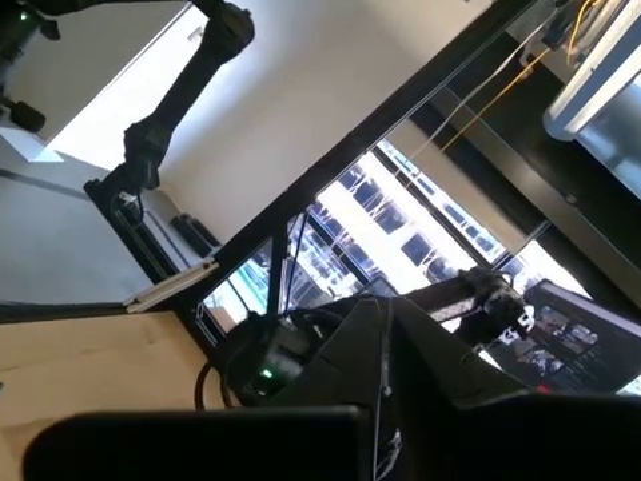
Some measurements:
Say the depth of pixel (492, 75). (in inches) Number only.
121.1
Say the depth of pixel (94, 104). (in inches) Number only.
108.1
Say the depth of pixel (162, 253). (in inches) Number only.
31.1
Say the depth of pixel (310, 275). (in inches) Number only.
136.5
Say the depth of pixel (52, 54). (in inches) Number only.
107.9
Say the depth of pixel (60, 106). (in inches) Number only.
108.2
